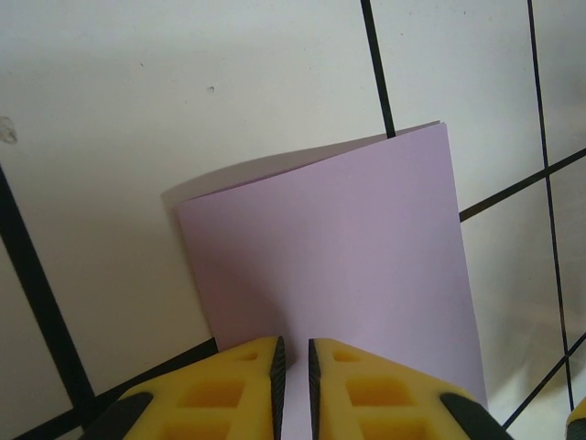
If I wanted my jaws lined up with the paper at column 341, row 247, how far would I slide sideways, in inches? Right: 0.5 in
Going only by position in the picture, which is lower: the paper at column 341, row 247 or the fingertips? The fingertips
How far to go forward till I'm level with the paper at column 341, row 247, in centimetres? 2.2 cm
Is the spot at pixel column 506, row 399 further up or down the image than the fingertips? Down
